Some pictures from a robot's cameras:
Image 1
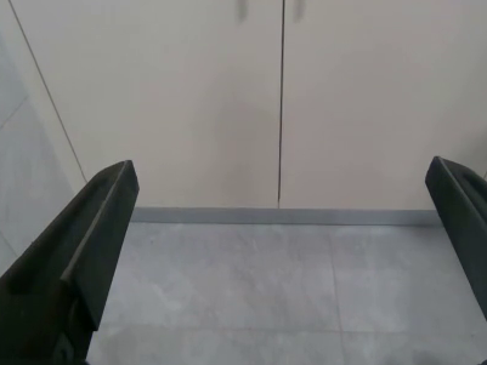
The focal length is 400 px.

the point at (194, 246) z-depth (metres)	0.99
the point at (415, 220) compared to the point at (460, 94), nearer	point at (460, 94)
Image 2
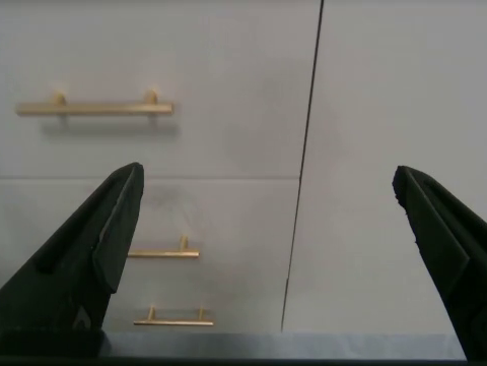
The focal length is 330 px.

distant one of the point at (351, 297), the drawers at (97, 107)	point at (351, 297)
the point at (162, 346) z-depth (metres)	0.80
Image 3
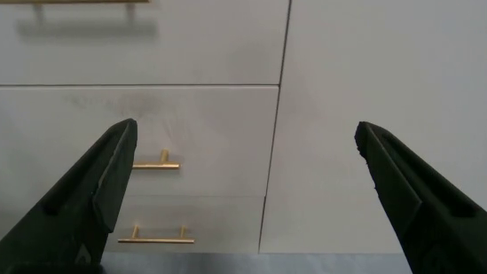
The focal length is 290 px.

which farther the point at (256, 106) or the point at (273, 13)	point at (256, 106)
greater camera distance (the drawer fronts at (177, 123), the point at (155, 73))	drawer fronts at (177, 123)
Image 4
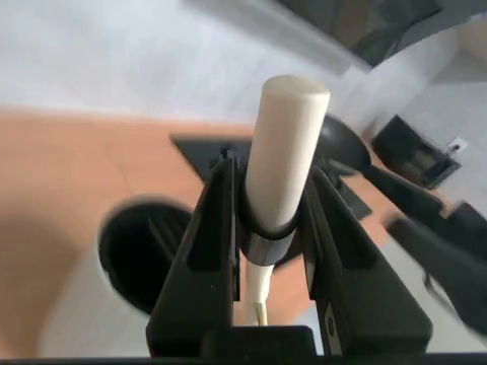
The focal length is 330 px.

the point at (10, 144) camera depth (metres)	0.53
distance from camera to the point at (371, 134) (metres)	2.03
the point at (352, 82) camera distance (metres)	1.30
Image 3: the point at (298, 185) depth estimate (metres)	0.50
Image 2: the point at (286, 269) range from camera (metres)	0.54
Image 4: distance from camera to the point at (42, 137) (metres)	0.58
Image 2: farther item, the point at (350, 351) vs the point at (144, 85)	point at (350, 351)
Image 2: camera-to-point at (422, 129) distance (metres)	0.34
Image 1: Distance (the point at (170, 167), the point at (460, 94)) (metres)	0.56
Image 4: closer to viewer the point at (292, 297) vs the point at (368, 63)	point at (292, 297)
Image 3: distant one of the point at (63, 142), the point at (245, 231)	point at (245, 231)
